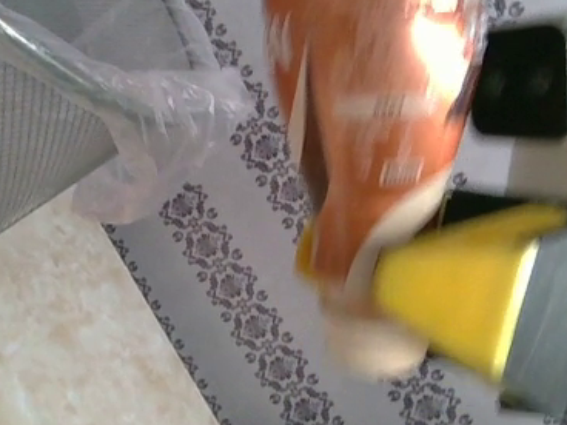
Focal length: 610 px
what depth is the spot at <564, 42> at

20.4 cm.

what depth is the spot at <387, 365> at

19.1 cm.

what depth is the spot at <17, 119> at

22.7 cm.

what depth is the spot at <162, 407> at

61.5 cm.

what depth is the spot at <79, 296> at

59.9 cm.

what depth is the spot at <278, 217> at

73.5 cm.

